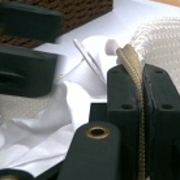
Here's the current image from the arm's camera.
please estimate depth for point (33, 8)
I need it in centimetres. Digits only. 19.5
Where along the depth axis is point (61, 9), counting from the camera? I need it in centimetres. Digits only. 40.1
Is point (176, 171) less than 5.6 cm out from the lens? no
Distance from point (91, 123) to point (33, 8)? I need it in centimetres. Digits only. 14.1
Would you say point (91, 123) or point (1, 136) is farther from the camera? point (1, 136)
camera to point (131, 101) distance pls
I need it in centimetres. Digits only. 8.2
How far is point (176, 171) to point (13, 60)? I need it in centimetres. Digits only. 9.5
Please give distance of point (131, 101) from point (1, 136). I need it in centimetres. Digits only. 17.8
